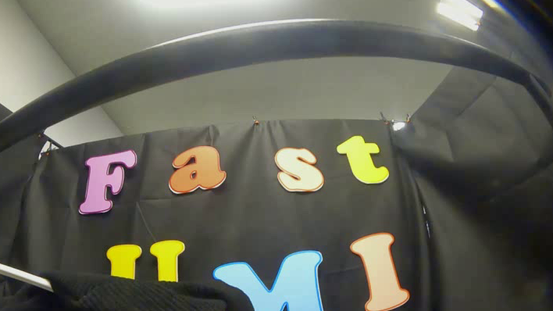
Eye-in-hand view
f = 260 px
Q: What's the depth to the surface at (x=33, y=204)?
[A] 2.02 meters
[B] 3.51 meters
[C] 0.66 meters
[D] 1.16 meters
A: C
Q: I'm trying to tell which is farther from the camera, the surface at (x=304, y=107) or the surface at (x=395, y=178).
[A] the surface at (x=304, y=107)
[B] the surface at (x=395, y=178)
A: A
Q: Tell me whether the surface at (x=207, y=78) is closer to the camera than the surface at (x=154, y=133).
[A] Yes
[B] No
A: B
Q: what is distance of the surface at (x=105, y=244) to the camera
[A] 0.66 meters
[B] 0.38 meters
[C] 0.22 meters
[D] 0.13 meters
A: A
